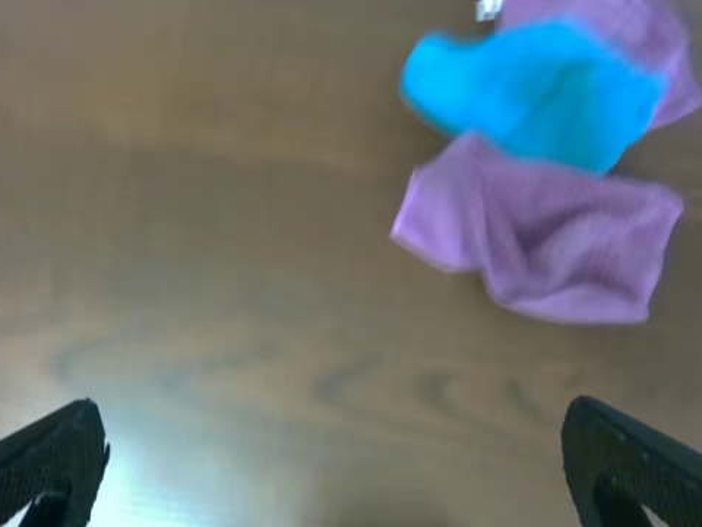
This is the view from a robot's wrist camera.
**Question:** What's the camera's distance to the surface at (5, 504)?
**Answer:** About 6.5 cm.

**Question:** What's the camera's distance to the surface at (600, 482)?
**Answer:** About 8.5 cm.

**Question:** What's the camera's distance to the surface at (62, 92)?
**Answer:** About 46.4 cm.

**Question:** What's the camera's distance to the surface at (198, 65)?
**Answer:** About 48.5 cm.

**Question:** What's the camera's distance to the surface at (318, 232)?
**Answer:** About 45.2 cm.

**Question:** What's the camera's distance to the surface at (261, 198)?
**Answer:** About 45.6 cm.

